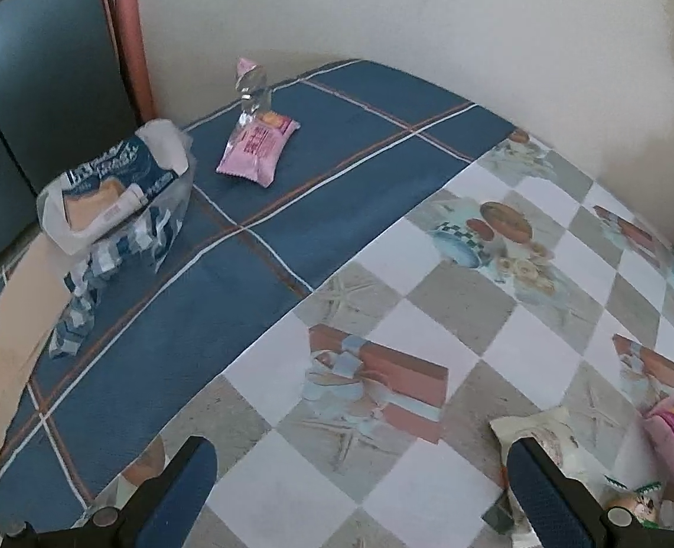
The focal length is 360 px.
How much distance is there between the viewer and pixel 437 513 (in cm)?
16.6

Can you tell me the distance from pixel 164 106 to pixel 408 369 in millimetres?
1343

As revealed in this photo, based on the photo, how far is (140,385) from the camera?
208 millimetres

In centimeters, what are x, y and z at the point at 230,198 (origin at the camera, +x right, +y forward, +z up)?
(-9.4, 30.9, 6.9)

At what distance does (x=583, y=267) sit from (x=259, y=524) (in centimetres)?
33.0

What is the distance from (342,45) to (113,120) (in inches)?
35.16

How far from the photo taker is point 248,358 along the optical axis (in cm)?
22.1

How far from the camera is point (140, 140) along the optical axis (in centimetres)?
30.2

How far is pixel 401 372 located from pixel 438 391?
1.04 inches

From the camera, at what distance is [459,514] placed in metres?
0.165

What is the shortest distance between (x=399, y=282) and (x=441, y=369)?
7.0 centimetres

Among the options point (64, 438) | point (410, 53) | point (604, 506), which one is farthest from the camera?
point (410, 53)

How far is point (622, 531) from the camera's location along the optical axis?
0.045 m

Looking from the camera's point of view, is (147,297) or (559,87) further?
(559,87)

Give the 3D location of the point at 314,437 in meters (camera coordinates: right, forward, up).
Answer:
(-0.014, 0.193, -0.093)

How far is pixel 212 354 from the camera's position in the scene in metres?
0.222

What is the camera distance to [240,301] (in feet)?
0.807

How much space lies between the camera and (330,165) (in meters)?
0.337

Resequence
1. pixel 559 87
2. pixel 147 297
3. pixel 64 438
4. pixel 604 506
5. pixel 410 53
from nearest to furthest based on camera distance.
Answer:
pixel 604 506 → pixel 64 438 → pixel 147 297 → pixel 559 87 → pixel 410 53

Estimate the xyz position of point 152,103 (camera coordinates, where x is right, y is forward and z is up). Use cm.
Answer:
(-69.9, 115.3, 68.0)

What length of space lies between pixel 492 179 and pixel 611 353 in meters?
0.202

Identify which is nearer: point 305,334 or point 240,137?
point 305,334
